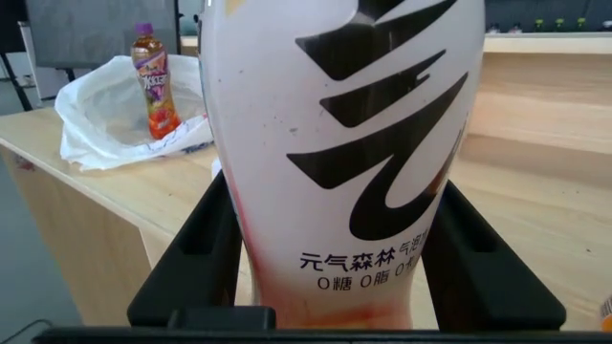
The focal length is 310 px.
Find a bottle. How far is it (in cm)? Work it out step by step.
Location: (149, 55)
Edges: (141, 83), (169, 76)
Size in the image = √((169 − 141)² + (83 − 76)²) = 29 px
True size ≈ 5.5 cm
Depth = focal length × true size ÷ size in the image = 310 × 5.5 ÷ 29 = 58.8 cm
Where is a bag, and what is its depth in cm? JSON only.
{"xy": [100, 106], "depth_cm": 63.9}
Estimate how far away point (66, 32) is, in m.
0.912
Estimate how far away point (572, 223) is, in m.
0.352
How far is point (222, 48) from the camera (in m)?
0.061
